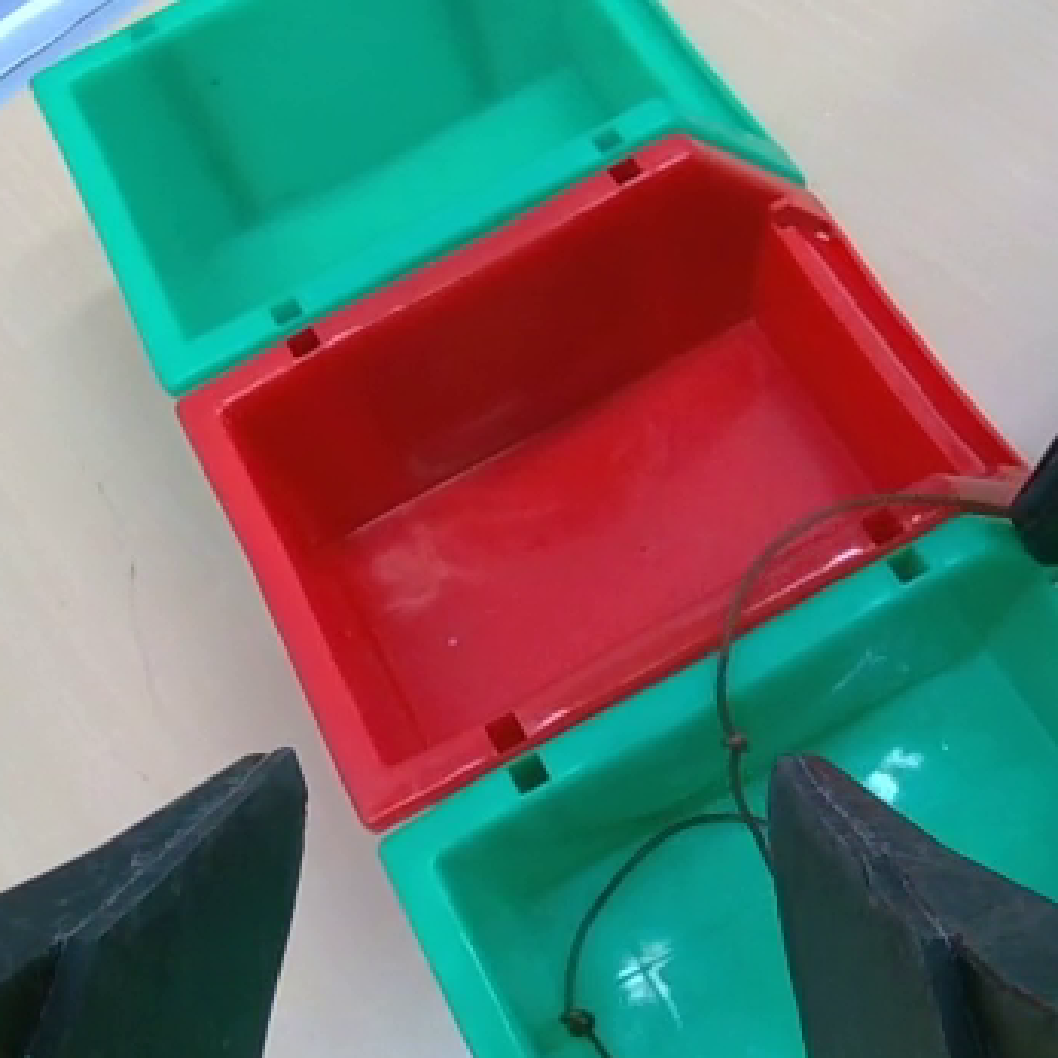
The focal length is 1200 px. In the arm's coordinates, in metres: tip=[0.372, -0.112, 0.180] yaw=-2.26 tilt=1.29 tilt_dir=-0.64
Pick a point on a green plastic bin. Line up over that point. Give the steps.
Green plastic bin: pixel (419, 71)
Where the gripper would land: (660, 959)
Gap right in the picture ~ -0.061 m
Gap up in the picture ~ 0.257 m
Picture right, in the arm's axes = (cos(yaw), sin(yaw)) = (cos(-2.26), sin(-2.26)) = (-0.636, -0.772)
Picture up, in the arm's axes = (-sin(yaw), cos(yaw)) = (0.772, -0.636)
Move = gap right * picture right + gap up * picture up = -0.061 * (-0.636, -0.772) + 0.257 * (0.772, -0.636) = (0.237, -0.116) m
Goal = tip + move = (0.372, -0.112) + (0.237, -0.116) = (0.609, -0.228) m
Length of the move = sqrt(0.237**2 + (-0.116)**2) = 0.264 m
Lined up before moving (within 0.02 m)? 0.264 >= 0.02, so no
